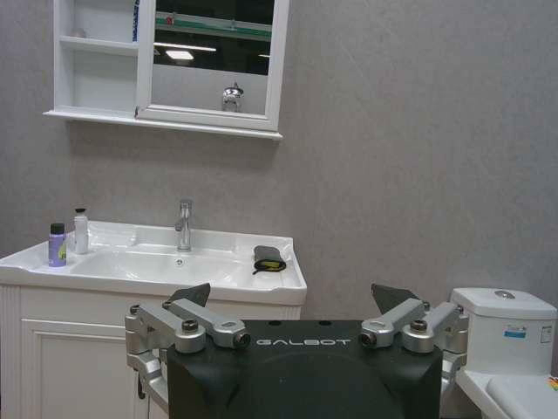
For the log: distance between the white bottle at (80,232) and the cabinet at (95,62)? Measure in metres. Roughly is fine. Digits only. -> 0.59
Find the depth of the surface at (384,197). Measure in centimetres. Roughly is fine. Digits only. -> 129
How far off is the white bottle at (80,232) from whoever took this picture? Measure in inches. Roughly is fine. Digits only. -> 41
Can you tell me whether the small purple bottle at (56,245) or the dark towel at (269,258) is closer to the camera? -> small purple bottle
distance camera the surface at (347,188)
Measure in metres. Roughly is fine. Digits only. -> 1.27
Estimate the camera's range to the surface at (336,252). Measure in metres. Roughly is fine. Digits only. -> 1.32
